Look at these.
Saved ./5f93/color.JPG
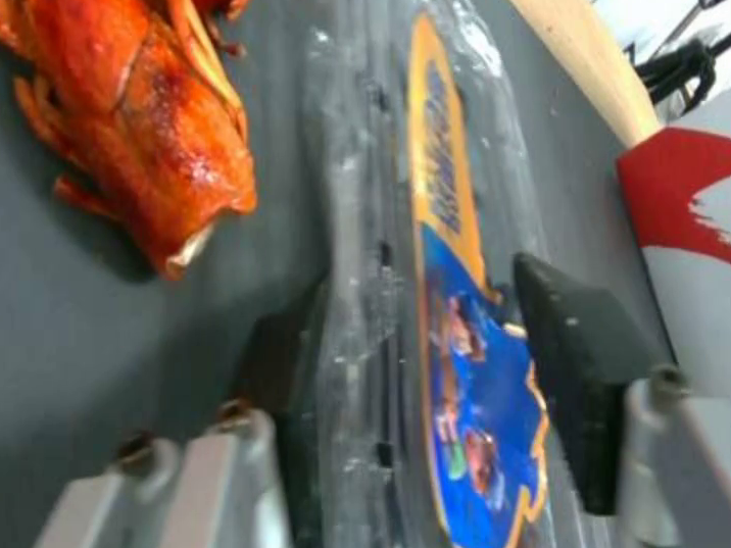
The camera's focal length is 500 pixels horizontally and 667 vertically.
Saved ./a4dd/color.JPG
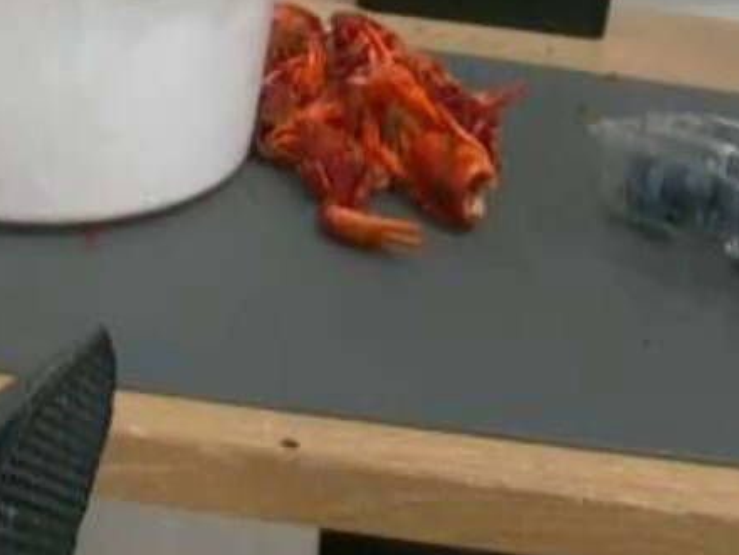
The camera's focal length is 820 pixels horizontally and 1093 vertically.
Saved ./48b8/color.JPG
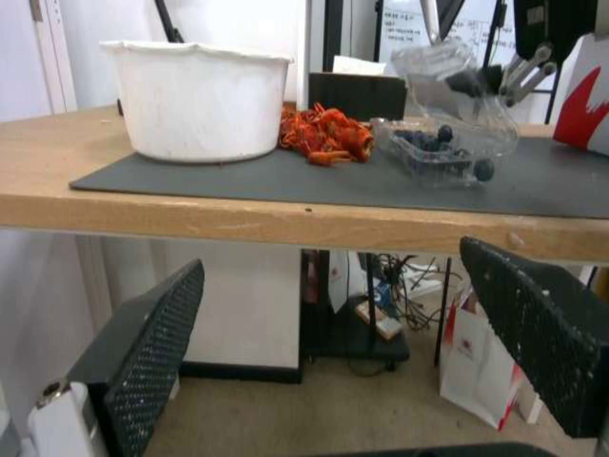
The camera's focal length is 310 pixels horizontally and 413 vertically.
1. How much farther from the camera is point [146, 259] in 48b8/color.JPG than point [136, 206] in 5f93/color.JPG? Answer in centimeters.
89.7 centimetres
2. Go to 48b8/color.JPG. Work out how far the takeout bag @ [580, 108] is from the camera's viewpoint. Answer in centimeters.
51.7 centimetres
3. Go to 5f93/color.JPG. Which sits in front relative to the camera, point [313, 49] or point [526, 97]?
point [313, 49]
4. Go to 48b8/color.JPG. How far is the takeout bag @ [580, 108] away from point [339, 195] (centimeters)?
51.4 centimetres
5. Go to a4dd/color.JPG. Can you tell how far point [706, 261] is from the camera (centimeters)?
39.9 centimetres
